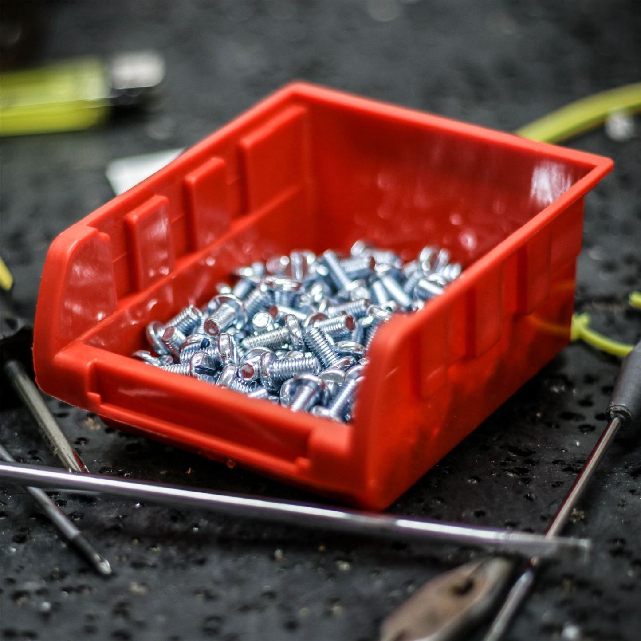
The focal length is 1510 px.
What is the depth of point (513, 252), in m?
0.389
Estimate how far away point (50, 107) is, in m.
0.576
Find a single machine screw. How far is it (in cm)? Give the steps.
Pixel: (284, 369)
Endpoints: (259, 374), (319, 363)
Size in the image = sqrt((319 - 259)**2 + (374 - 363)**2) = 61 px
Physical size ~ 1.7 cm
Depth = focal length * physical size / size in the image = 1510 * 1.7 / 61 = 42.1 cm
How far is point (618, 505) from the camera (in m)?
0.390
